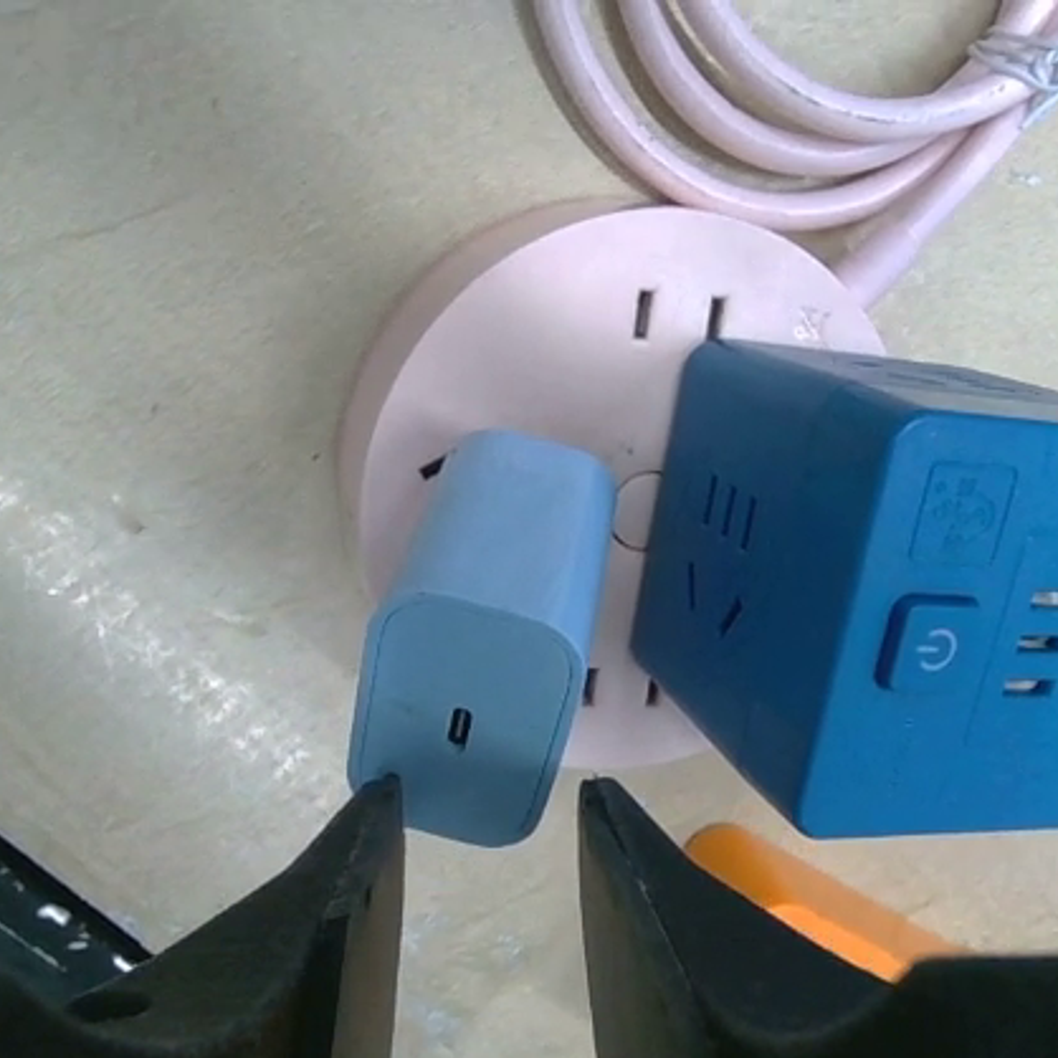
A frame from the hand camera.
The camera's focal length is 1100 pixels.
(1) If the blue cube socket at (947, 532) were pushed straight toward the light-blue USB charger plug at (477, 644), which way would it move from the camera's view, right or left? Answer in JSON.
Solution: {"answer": "left"}
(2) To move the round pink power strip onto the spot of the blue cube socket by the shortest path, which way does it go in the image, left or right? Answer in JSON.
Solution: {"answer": "right"}
